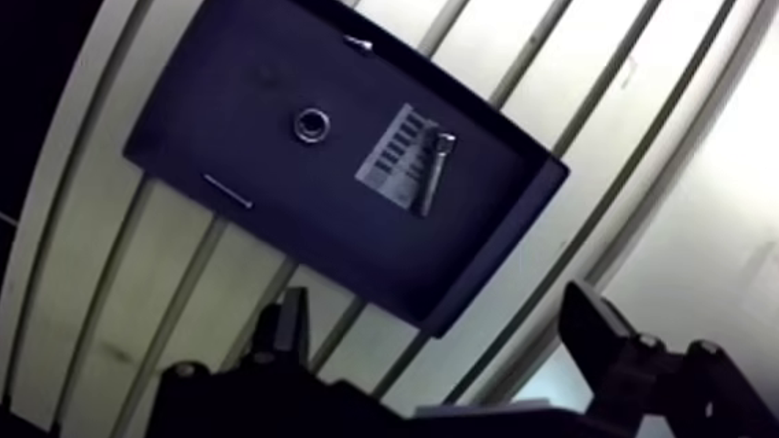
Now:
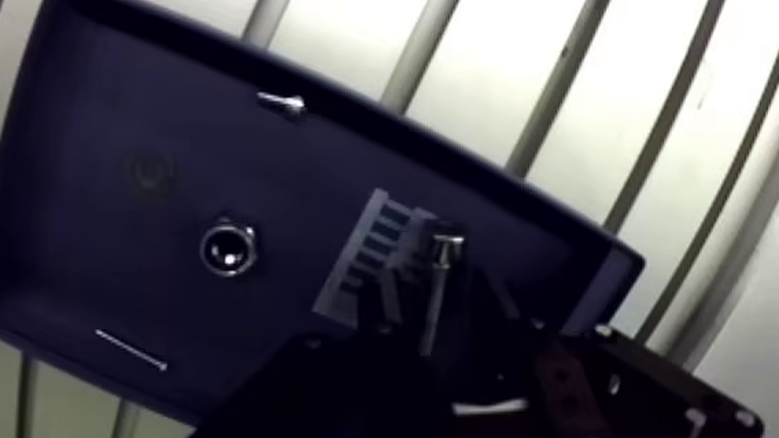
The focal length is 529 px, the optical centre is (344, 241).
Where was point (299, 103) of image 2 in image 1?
[369, 45]
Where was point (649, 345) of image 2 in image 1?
[582, 251]
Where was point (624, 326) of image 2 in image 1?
[562, 230]
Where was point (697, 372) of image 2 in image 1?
[617, 278]
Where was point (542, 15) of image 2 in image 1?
[520, 14]
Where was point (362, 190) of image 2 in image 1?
[397, 102]
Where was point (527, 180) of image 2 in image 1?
[501, 111]
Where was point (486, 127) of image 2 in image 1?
[476, 78]
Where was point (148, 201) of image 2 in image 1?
[263, 91]
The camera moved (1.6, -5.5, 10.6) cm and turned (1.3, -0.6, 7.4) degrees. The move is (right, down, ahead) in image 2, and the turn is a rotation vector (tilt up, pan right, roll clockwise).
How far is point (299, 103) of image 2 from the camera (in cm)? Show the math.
Same point in image 1: (369, 45)
Lens distortion: too large to triangulate
Depth ~ 15.6 cm
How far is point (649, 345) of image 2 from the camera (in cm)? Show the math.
Same point in image 1: (582, 251)
Lens distortion: too large to triangulate
Depth ~ 21.3 cm
